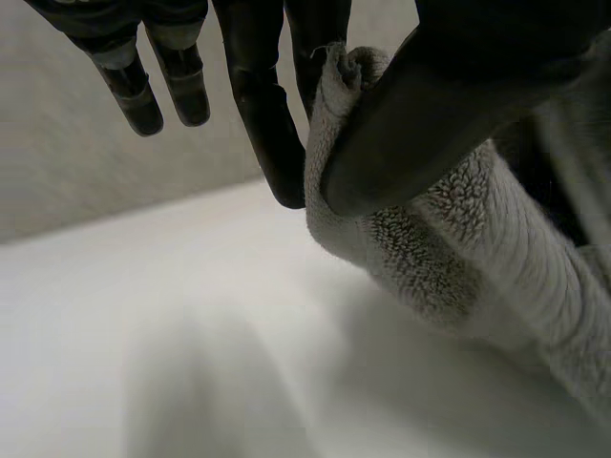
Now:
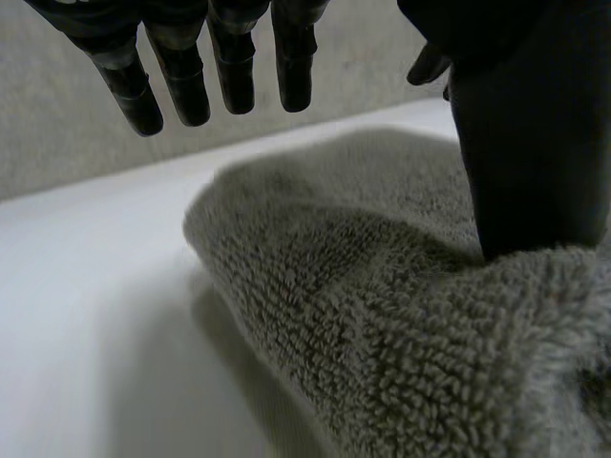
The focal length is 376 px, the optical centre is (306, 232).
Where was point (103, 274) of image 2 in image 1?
[222, 296]
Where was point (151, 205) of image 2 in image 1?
[246, 230]
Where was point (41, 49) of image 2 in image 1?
[161, 92]
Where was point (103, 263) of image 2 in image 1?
[220, 286]
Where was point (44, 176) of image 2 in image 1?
[154, 195]
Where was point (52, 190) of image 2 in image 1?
[160, 206]
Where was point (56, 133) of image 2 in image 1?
[166, 159]
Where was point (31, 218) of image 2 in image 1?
[151, 234]
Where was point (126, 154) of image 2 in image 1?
[219, 176]
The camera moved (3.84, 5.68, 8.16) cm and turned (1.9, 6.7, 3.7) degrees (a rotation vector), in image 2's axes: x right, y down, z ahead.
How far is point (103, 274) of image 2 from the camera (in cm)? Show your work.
In image 1: (222, 296)
Lens distortion: small
Without the rotation = (222, 296) rotated by (-1.9, -6.7, -3.7) degrees = (179, 318)
Shift in x = 179 − 103 = 76 px
Pixels from centre = 179 − 306 = -127 px
Depth = (focal length × move right − pixels from centre × move ahead) ÷ shift = (376 × 3.84 − (-127) × 8.16) ÷ 76 = (1443.84 − (-1036.32)) ÷ 76 = 2480.16 ÷ 76 = 32.6 cm
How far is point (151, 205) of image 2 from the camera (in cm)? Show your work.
In image 1: (246, 230)
Lens distortion: small
Without the rotation = (246, 230) rotated by (-1.9, -6.7, -3.7) degrees = (200, 248)
Shift in x = 200 − 151 = 49 px
Pixels from centre = 200 − 306 = -106 px
Depth = (focal length × move right − pixels from centre × move ahead) ÷ shift = (376 × 3.84 − (-106) × 8.16) ÷ 49 = (1443.84 − (-864.96)) ÷ 49 = 2308.8 ÷ 49 = 47.1 cm
